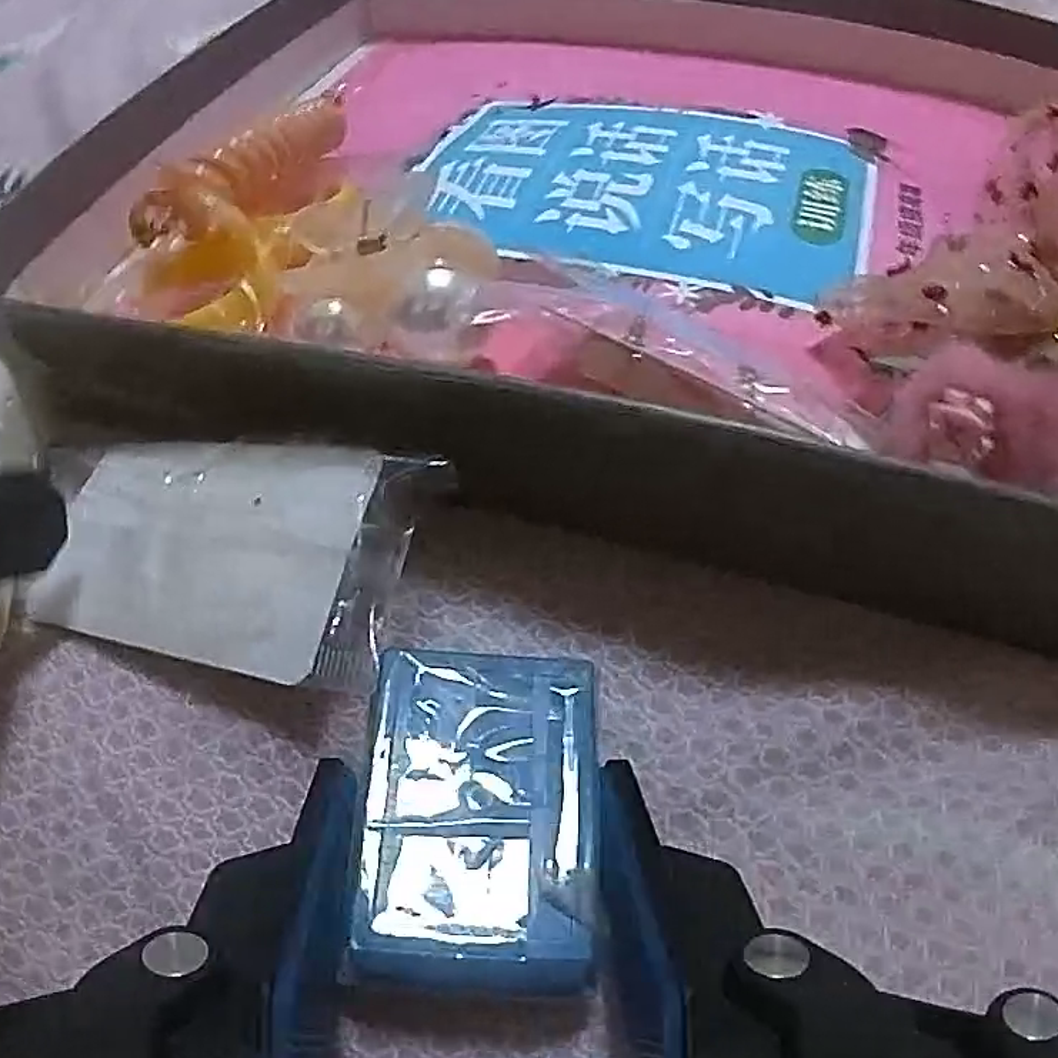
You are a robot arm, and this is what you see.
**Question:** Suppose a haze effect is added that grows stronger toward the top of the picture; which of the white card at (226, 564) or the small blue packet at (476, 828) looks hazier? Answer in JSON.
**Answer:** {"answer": "the white card"}

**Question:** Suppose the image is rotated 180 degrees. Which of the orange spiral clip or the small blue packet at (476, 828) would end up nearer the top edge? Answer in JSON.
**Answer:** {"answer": "the small blue packet"}

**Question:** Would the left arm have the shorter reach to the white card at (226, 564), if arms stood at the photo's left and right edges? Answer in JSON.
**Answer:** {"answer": "yes"}

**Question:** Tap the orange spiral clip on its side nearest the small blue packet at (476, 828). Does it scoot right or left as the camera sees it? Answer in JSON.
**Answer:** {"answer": "left"}

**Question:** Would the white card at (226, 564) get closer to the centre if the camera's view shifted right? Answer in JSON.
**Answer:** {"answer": "no"}

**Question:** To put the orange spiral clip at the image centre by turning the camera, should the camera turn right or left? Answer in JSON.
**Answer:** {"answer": "left"}

